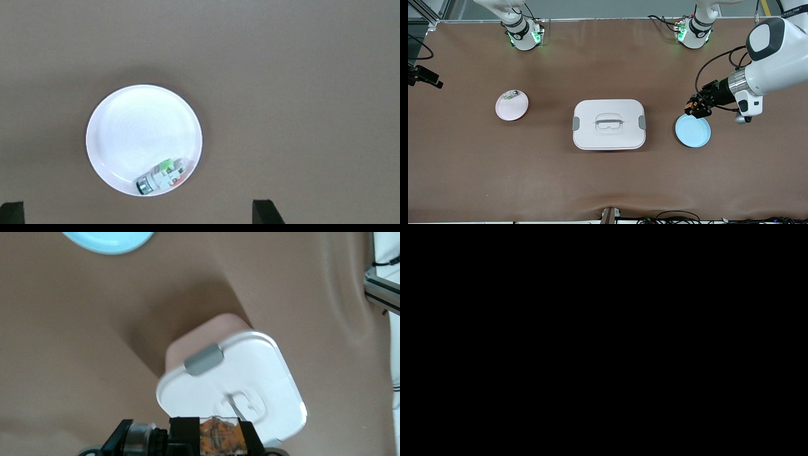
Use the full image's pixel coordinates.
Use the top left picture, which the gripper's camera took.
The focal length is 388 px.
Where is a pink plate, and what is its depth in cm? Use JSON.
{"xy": [138, 131], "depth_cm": 62.2}
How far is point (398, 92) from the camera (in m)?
0.615
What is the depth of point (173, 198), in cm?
64.1
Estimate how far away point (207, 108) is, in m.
0.621
